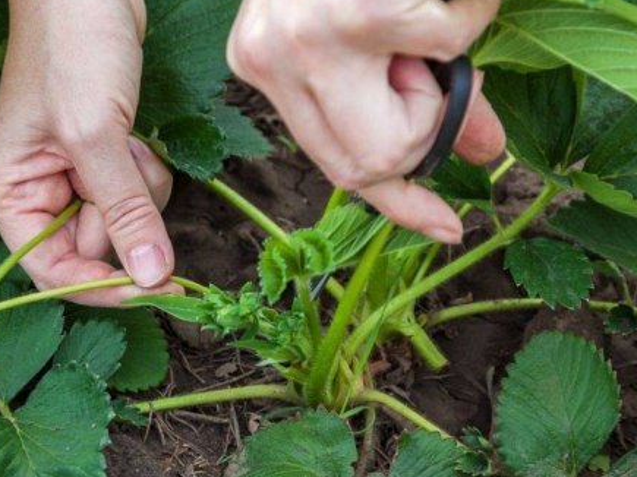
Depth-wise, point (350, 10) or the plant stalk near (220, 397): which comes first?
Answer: point (350, 10)
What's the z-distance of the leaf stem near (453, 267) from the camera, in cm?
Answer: roughly 69.9 cm
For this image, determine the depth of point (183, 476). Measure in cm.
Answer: roughly 69.5 cm
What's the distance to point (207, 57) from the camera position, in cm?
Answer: roughly 74.0 cm
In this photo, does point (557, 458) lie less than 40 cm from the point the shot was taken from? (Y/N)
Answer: N
